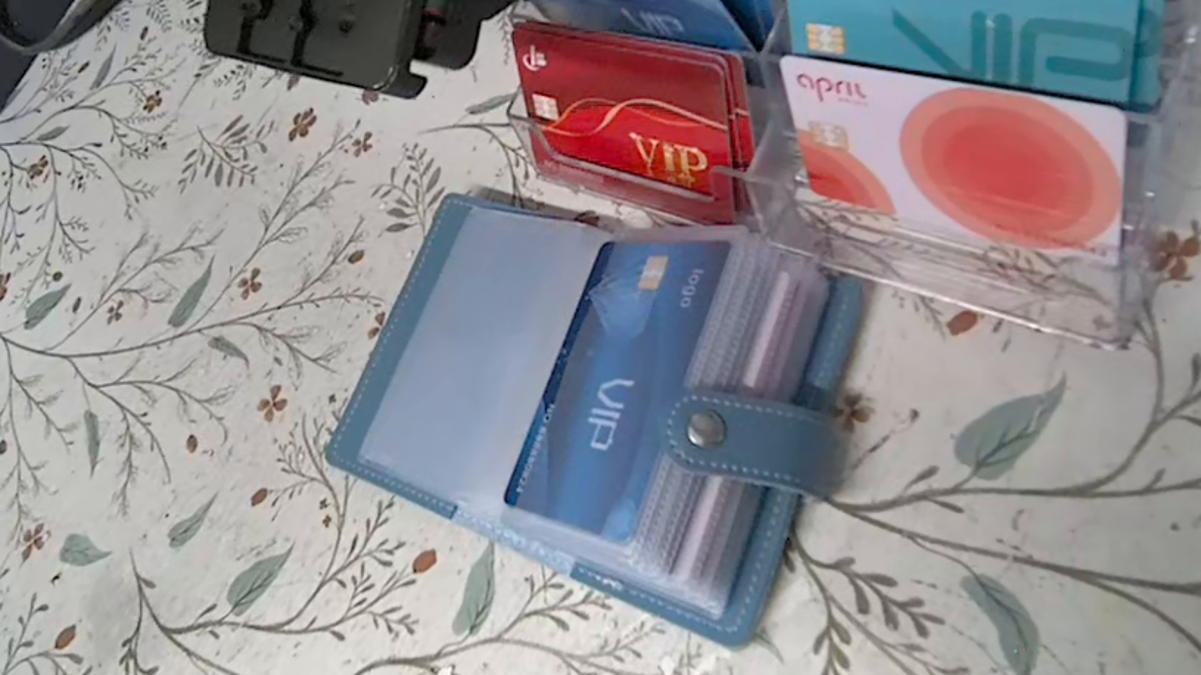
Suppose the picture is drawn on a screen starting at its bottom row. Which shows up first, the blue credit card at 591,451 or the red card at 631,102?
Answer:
The blue credit card.
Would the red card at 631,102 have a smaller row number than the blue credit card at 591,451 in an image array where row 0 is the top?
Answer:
Yes.
